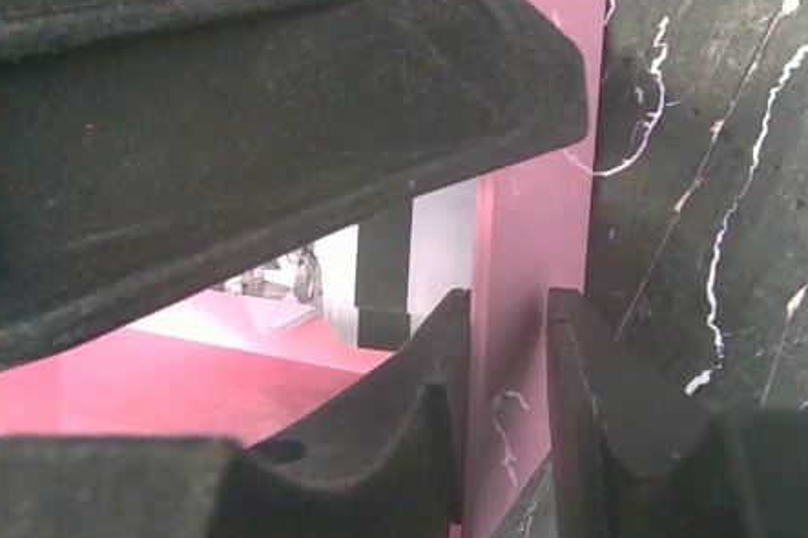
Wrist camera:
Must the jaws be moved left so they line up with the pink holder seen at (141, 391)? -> yes
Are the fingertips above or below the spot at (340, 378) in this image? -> above
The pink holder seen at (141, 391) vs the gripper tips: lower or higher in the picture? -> lower
